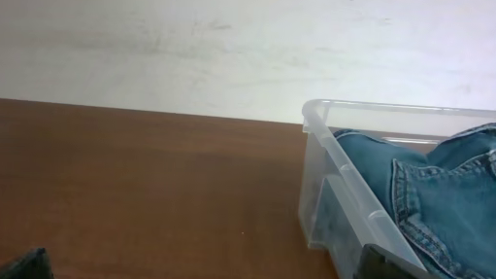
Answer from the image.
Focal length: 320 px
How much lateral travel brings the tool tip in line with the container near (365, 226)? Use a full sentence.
The lateral move that lines the hand up with the container near (365, 226) is 10 cm to the right.
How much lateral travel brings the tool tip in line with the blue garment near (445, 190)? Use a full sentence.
The lateral move that lines the hand up with the blue garment near (445, 190) is 20 cm to the right.
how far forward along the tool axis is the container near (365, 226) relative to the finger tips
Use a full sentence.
For the fingertips to be even with the container near (365, 226), the arm must advance 8 cm.
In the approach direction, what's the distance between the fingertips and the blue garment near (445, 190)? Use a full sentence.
Measured along the approach axis, the fingertips are short of the blue garment near (445, 190) by 16 cm.
